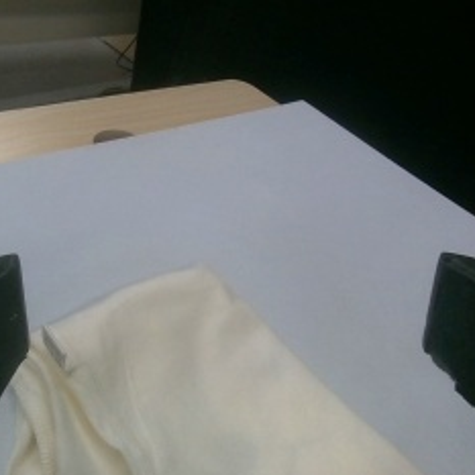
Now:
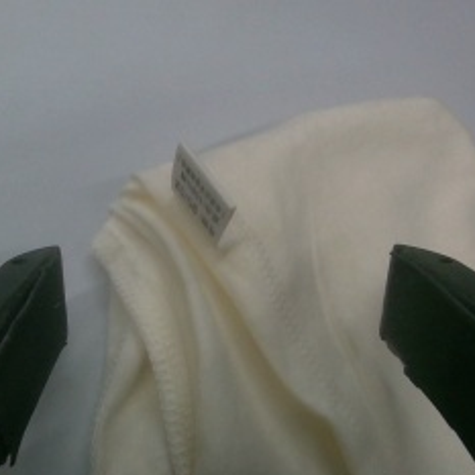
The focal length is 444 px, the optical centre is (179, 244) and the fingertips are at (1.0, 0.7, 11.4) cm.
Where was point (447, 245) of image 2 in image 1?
[207, 352]
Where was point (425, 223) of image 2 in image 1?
[194, 341]
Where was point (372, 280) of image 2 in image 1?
[158, 377]
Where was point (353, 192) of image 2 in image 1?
[150, 329]
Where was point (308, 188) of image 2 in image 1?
[123, 331]
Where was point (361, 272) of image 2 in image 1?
[153, 373]
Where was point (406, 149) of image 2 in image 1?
[182, 300]
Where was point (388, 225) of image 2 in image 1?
[170, 346]
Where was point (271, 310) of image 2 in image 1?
[96, 400]
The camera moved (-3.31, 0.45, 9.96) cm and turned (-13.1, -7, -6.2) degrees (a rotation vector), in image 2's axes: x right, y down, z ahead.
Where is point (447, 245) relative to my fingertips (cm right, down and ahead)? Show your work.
In image 1: (207, 352)
Lens distortion: small
Without the rotation = (207, 352) rotated by (13.1, 7, 6.2) degrees = (254, 255)
Parallax in x = 254 - 447 = -193 px
Pixels from centre = 254 - 179 = 75 px
Depth = (focal length * move right - pixels from centre * move ahead) / parallax = (444 * (-3.31) - 75 * 9.96) / (-193) = (-1469.64 - 747) / (-193) = -2216.64 / (-193) = 11.5 cm
Right of the camera = (x - centre x) * depth / focal length = (447 - 179) * 11.5 / 444 = 6.9 cm
Down from the camera = (y - centre y) * depth / focal length = (245 - 244) * 11.5 / 444 = 0.0 cm
From the fingertips = (right, down, depth) - fingertips = (6.9, 0.0, 11.5) - (1.0, 0.7, 11.4) = (5.9, -0.7, 0.1) cm
Between the fingers? no
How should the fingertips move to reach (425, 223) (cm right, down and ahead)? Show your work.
In image 1: (194, 341)
Lens distortion: small
Without the rotation = (194, 341) rotated by (13.1, 7, 6.2) degrees = (243, 242)
Parallax in x = 243 - 425 = -182 px
Pixels from centre = 243 - 179 = 64 px
Depth = (focal length * move right - pixels from centre * move ahead) / parallax = (444 * (-3.31) - 64 * 9.96) / (-182) = (-1469.64 - 637.44) / (-182) = -2107.08 / (-182) = 11.6 cm
Right of the camera = (x - centre x) * depth / focal length = (425 - 179) * 11.6 / 444 = 6.4 cm
Down from the camera = (y - centre y) * depth / focal length = (223 - 244) * 11.6 / 444 = -0.5 cm
From the fingertips = (right, down, depth) - fingertips = (6.4, -0.5, 11.6) - (1.0, 0.7, 11.4) = (5.4, -1.2, 0.2) cm
Between the fingers? no
